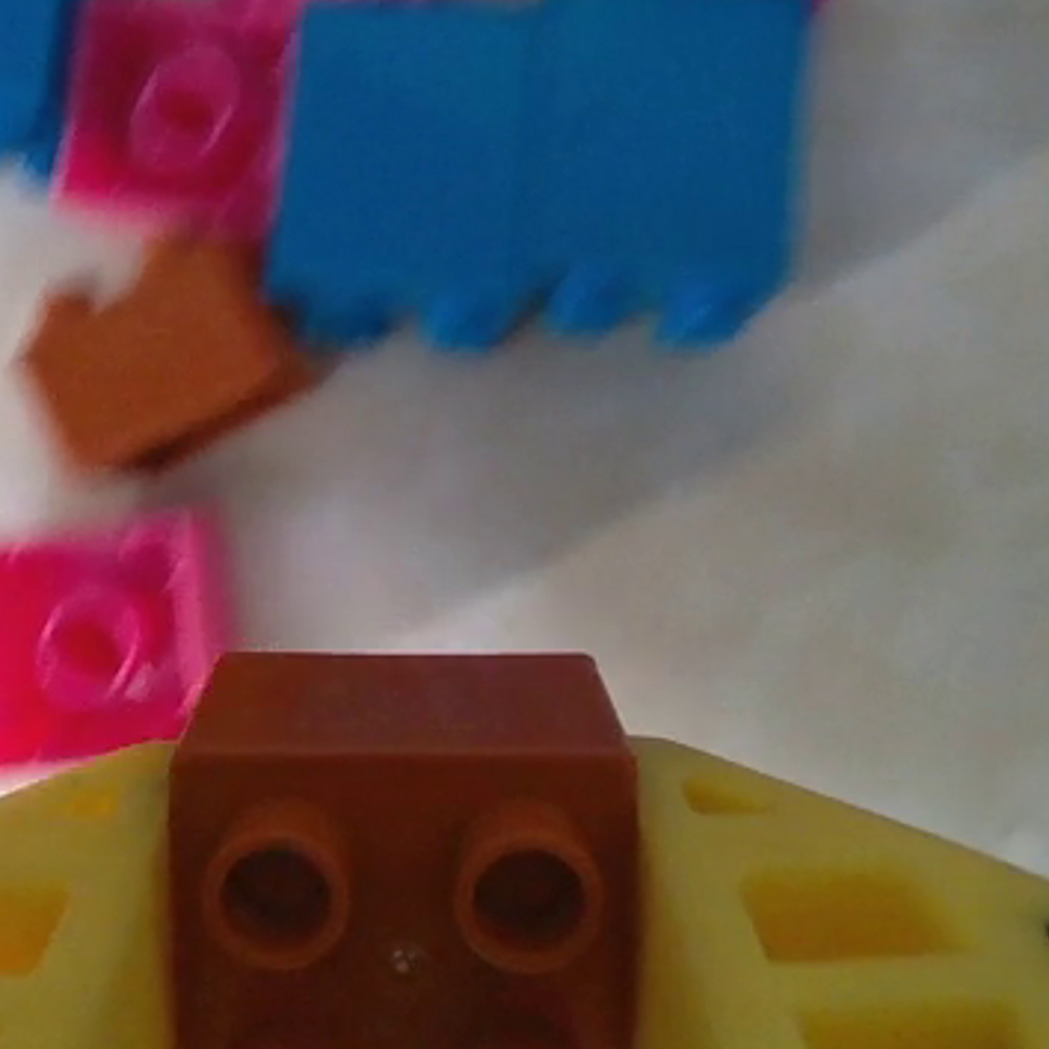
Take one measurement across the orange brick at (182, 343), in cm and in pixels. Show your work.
Actual size: about 3.1 cm
Edge pixels: (44, 413), (261, 304)
Apparent size = sqrt((261 - 44)^2 + (413 - 304)^2) = 243 px
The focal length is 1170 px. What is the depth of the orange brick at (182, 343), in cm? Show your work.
Depth = focal length * actual size / apparent size = 1170 * 3.1 / 243 = 14.9 cm
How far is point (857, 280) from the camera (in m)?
0.17
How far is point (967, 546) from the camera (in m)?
0.17
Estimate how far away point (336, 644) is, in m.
0.17
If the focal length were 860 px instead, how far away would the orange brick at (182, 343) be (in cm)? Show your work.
Depth = focal length * actual size / apparent size = 860 * 3.1 / 243 = 11.0 cm
